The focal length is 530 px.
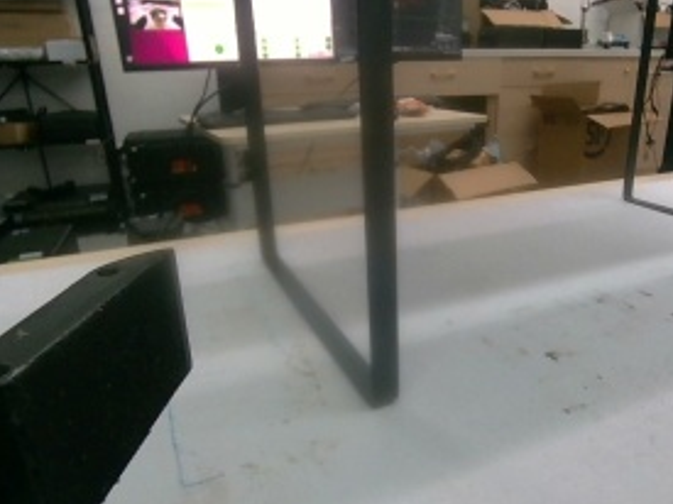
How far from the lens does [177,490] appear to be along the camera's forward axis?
0.613 feet

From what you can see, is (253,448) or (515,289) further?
(515,289)

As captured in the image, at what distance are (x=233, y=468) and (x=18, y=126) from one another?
2887mm

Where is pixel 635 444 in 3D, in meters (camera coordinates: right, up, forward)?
(0.112, -0.072, 0.188)

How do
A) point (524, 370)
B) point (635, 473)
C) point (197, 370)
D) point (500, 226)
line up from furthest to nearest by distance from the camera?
point (500, 226), point (197, 370), point (524, 370), point (635, 473)

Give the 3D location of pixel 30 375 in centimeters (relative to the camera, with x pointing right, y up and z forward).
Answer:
(-3.3, -1.3, 6.1)

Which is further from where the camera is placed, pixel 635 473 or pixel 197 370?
pixel 197 370

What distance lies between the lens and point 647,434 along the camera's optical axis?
7.56 inches

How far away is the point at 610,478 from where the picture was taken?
17.4 cm

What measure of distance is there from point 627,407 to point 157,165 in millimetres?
2396

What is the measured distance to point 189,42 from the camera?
4.981 ft

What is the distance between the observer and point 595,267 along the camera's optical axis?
34.8 centimetres

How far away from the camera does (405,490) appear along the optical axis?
178 millimetres

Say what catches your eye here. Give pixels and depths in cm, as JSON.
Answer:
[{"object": "black table leg", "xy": [378, 177], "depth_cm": 18.8}]

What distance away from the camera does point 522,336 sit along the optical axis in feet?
0.878

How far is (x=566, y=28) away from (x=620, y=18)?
274 millimetres

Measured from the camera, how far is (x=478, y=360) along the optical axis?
9.81 inches

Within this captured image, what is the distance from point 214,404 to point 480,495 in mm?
116
